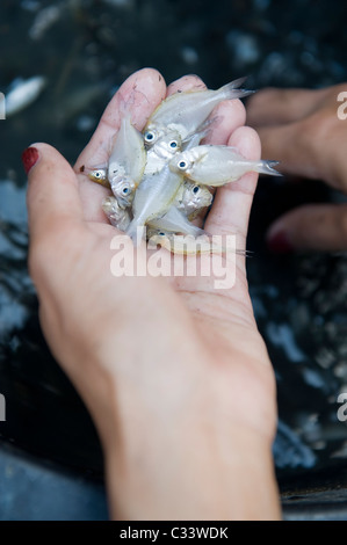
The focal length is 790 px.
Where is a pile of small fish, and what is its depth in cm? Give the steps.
Position in the image: (171, 167)
Edge pixels: (117, 227), (243, 79)
Size in the image = sqrt((243 - 117)^2 + (227 - 79)^2) = 194 px
Real size ≈ 8.5 cm
Distance from the camera = focal length * real size / size in the image = 790 * 8.5 / 194 = 34.6 cm
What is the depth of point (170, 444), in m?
0.251
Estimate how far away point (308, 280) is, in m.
0.434
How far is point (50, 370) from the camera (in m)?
0.366
